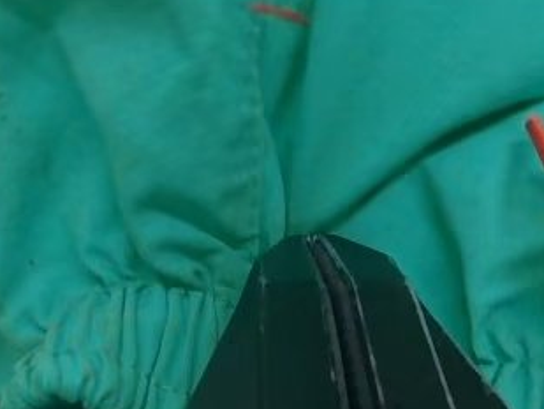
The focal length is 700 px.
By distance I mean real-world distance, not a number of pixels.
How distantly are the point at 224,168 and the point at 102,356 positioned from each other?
29 millimetres

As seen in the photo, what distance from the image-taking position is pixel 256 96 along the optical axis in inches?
3.68

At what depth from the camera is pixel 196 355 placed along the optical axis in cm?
8.7

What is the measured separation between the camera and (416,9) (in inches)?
3.74

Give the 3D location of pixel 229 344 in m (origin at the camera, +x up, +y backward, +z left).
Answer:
(-0.014, -0.070, 0.004)

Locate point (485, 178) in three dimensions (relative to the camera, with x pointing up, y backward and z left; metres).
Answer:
(0.003, -0.093, -0.028)

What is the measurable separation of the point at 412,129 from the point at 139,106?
0.121ft

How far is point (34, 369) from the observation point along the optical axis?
84 mm

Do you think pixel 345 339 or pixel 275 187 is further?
pixel 275 187

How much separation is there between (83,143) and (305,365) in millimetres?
48

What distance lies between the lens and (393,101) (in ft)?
0.31

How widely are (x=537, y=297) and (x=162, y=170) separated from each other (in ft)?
0.16

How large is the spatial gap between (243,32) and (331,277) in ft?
0.12

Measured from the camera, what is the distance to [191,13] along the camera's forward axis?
92mm

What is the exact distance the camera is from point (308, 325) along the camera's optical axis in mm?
69

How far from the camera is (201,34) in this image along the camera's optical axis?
0.09 m

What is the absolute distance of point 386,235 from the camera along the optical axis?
0.10 metres

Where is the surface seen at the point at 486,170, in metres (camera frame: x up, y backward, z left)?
(0.005, -0.093, -0.028)

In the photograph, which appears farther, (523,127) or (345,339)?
(523,127)

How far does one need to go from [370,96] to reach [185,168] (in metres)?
0.03
